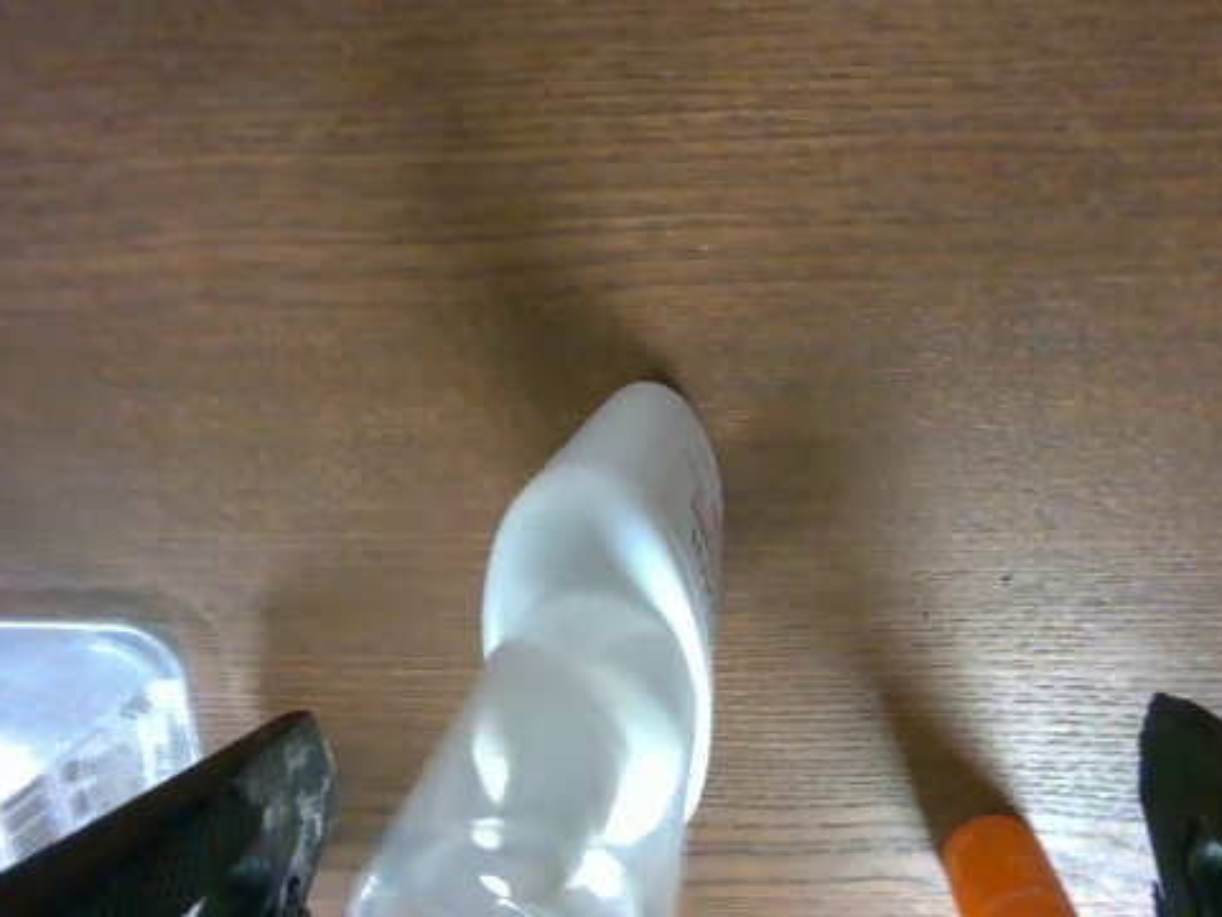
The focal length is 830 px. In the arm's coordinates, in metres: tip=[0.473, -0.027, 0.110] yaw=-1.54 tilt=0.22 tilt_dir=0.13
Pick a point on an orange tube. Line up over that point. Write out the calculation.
Orange tube: pixel (1004, 880)
Where the gripper would land: (713, 510)
Gap right in the image ≈ 0.074 m
Gap up in the image ≈ -0.094 m
Image right, in the arm's axes = (cos(yaw), sin(yaw)) = (cos(-1.54), sin(-1.54)) = (0.031, -1.000)
Image up, in the arm's axes = (-sin(yaw), cos(yaw)) = (1.000, 0.031)
Move = gap right × image right + gap up × image up = 0.074 × (0.031, -1.000) + (-0.094) × (1.000, 0.031) = (-0.092, -0.077) m
New position = tip + move = (0.473, -0.027) + (-0.092, -0.077) = (0.381, -0.104) m
Distance to move = √((-0.092)² + (-0.077)²) = 0.120 m
Lined up before moving (within 0.02 m)? 0.120 ≥ 0.02, so no
